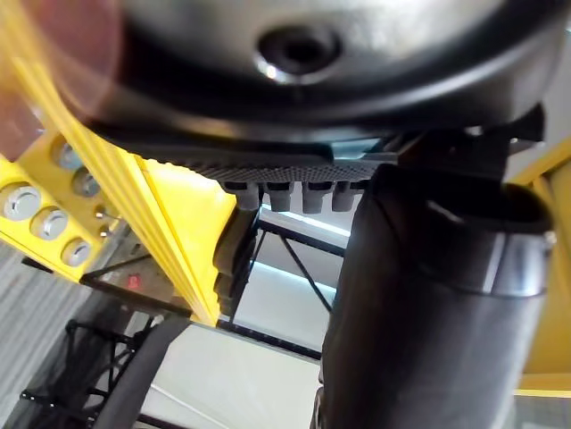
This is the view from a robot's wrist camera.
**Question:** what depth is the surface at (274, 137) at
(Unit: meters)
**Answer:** 0.053

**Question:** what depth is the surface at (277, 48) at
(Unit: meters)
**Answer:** 0.040

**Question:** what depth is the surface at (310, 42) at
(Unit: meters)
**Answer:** 0.040

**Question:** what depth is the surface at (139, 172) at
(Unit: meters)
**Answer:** 0.190

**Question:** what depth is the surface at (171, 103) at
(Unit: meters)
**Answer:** 0.047

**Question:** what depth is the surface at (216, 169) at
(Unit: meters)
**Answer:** 0.072

